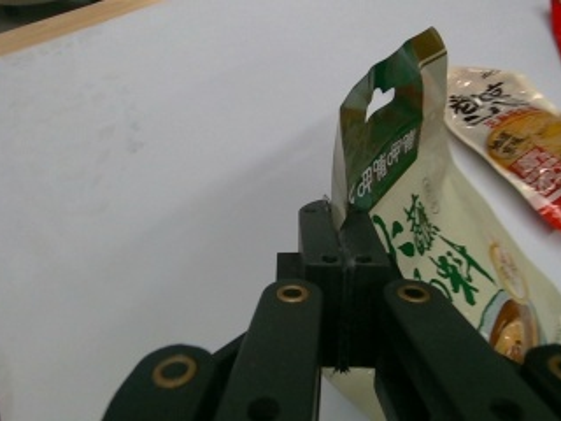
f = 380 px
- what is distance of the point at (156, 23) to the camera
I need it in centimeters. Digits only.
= 37.3
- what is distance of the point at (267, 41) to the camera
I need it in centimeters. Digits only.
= 35.0
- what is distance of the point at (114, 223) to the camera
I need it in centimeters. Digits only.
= 23.8
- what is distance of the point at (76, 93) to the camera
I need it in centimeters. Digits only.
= 31.3
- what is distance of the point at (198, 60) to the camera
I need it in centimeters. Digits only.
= 33.5
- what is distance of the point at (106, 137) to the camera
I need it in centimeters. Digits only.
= 28.2
